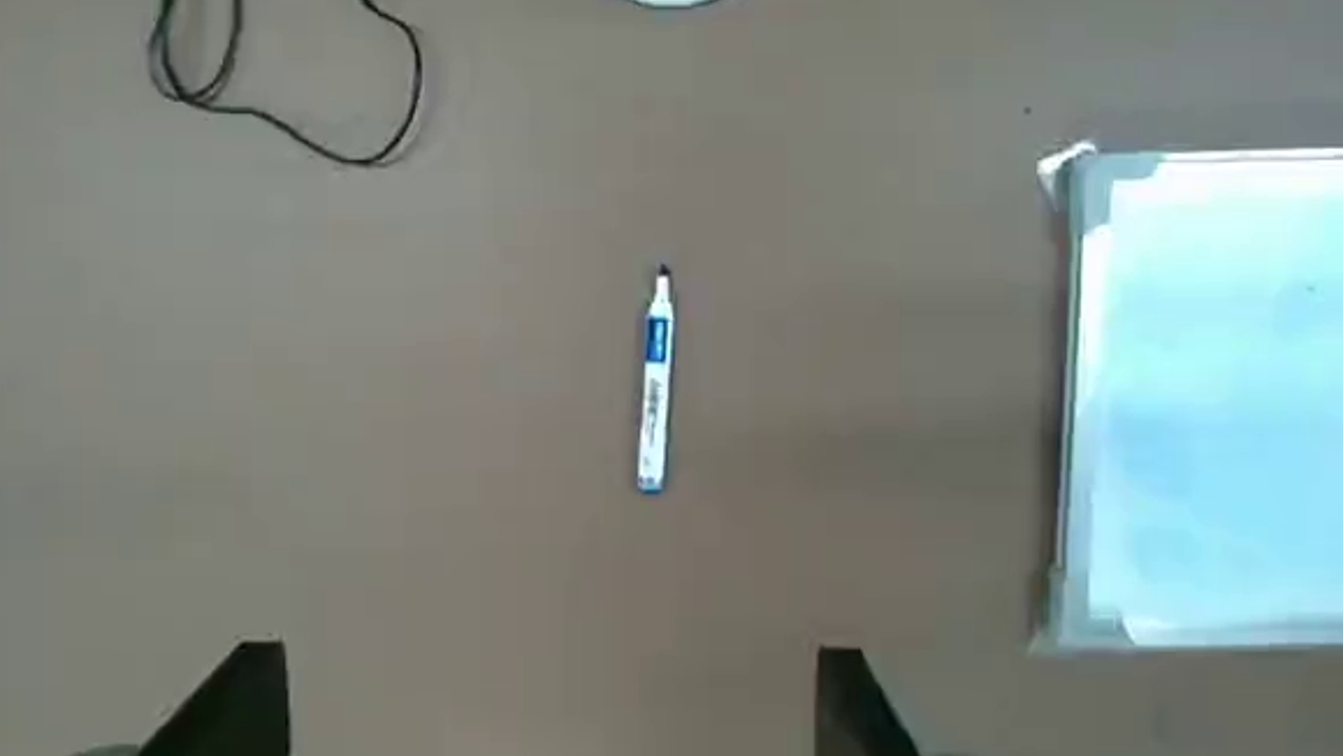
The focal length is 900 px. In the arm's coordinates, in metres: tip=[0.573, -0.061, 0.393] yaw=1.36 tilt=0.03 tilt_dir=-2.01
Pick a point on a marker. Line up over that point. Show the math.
Marker: pixel (659, 314)
Where the gripper would land: (622, 373)
Error right in the picture ≈ 0.023 m
Error up in the picture ≈ 0.036 m
Picture right, in the arm's axes = (cos(yaw), sin(yaw)) = (cos(1.36), sin(1.36)) = (0.209, 0.978)
Picture up, in the arm's axes = (-sin(yaw), cos(yaw)) = (-0.978, 0.209)
Move = error right × picture right + error up × picture up = 0.023 × (0.209, 0.978) + 0.036 × (-0.978, 0.209) = (-0.030, 0.030) m
Target = tip + move = (0.573, -0.061) + (-0.030, 0.030) = (0.543, -0.031) m
Distance to move = √((-0.030)² + 0.030²) = 0.042 m
Lined up before moving (within 0.02 m)? 0.042 ≥ 0.02, so no
